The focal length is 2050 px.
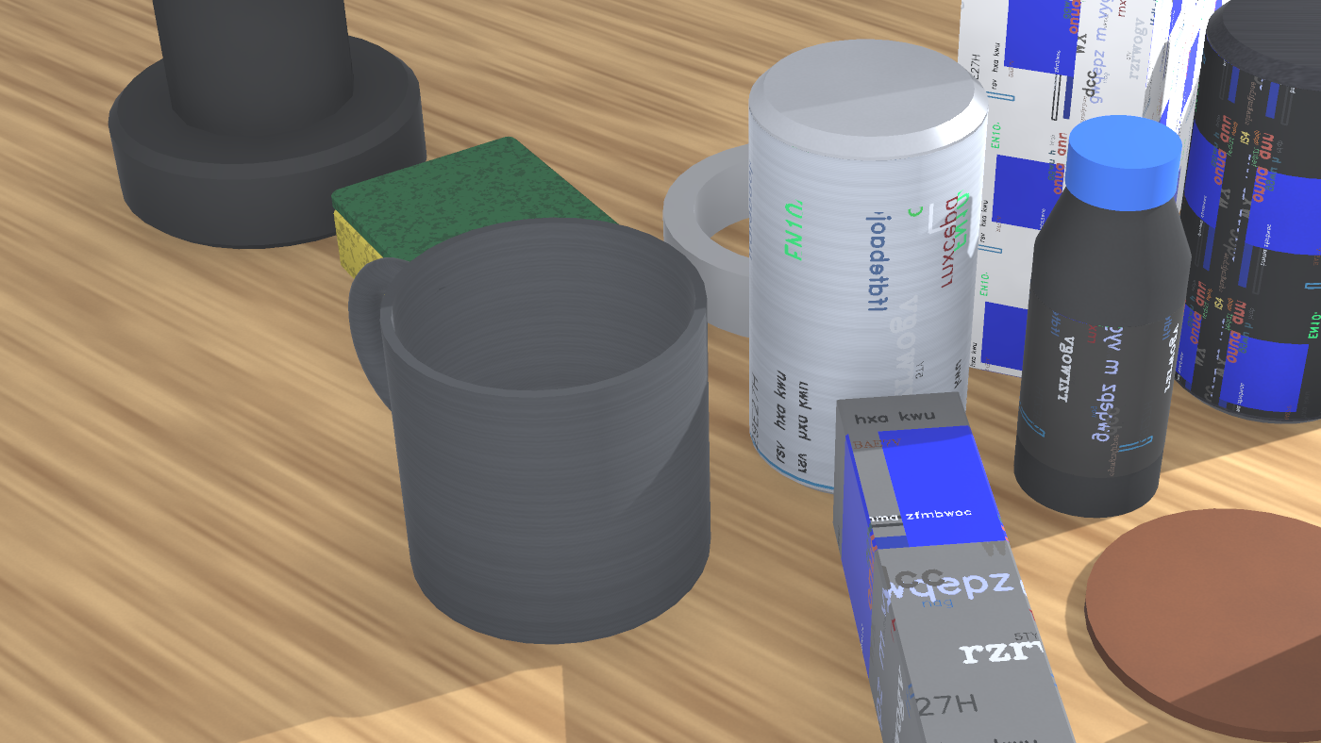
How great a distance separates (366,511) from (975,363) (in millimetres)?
201

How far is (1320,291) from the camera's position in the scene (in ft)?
1.98

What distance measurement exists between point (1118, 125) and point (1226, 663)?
14.8cm

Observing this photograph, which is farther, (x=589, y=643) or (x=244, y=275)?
(x=244, y=275)

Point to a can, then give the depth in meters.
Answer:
(859, 239), 0.555 meters

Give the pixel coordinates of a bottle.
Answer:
(1104,322)

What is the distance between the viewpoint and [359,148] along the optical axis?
2.389ft

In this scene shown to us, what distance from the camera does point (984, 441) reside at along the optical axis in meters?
0.63

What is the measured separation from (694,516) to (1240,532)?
15.8cm

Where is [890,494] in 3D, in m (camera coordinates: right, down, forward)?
(0.060, 0.032, 0.538)

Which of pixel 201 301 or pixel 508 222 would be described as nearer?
pixel 508 222

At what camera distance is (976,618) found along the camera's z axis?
19.62 inches

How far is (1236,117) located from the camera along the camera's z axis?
58.5 cm

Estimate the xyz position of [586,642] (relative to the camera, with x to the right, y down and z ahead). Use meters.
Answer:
(-0.020, 0.075, 0.563)

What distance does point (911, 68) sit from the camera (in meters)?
0.57

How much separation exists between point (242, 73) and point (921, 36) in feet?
0.97

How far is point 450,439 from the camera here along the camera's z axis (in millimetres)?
530

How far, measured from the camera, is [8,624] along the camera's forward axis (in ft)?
1.89

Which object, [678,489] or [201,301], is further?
[201,301]
